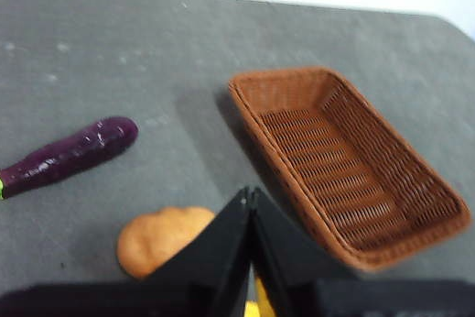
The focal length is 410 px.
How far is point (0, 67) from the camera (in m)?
0.52
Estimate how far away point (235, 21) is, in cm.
78.6
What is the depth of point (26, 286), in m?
0.34
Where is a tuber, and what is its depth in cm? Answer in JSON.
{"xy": [161, 236], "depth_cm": 34.9}
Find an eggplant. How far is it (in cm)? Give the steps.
Pixel: (65, 156)
Edge pixels: (44, 145), (60, 180)
Size in the image = √((60 − 44)² + (180 − 145)²) = 38 px
Physical size ≈ 3.8 cm
Depth = focal length × physical size / size in the image = 410 × 3.8 / 38 = 41.0 cm
